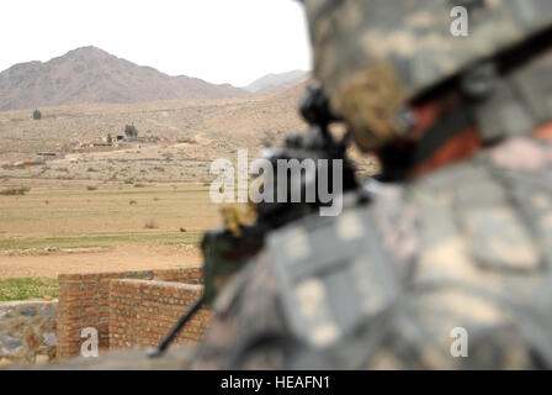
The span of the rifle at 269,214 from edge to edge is 7.1 centimetres.
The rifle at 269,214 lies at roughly 181.4 centimetres from the camera.
